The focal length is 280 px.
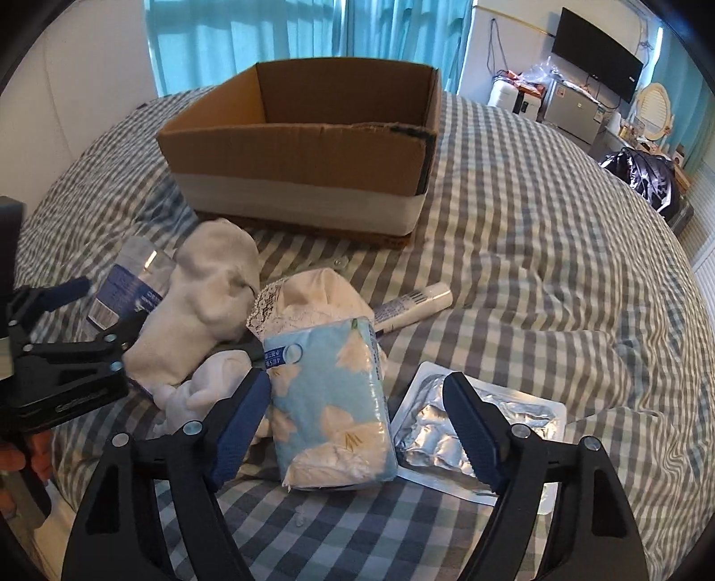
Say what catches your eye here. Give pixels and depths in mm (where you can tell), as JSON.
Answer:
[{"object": "checked bedspread", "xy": [536, 233], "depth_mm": 226}, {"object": "cluttered side counter", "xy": [612, 143]}, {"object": "tissue pack", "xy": [330, 402], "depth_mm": 103}, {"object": "wall-mounted television", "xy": [597, 53]}, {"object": "oval vanity mirror", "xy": [654, 109]}, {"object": "cardboard box", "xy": [304, 148], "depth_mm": 147}]

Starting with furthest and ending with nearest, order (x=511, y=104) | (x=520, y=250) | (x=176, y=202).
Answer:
(x=511, y=104), (x=176, y=202), (x=520, y=250)

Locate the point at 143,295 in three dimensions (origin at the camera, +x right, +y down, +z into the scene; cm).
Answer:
(-14.9, -0.3, 15.0)

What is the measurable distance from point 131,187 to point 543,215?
1.640 ft

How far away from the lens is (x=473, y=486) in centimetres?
9.8

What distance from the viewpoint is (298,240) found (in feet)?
0.755

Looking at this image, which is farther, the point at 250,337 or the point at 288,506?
the point at 250,337

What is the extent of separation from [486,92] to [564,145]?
5.572 ft

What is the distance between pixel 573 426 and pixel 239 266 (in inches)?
9.22

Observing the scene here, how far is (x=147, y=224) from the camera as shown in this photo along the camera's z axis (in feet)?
0.750

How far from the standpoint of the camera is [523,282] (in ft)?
0.663

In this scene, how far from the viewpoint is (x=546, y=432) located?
107 mm

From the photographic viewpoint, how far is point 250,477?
0.113 meters

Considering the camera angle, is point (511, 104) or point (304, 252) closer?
point (304, 252)

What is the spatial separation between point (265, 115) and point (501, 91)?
1.576m

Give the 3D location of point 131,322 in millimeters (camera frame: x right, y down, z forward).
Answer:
(-143, 14, 131)

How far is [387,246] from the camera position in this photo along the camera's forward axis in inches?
8.82

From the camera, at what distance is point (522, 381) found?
0.458 ft
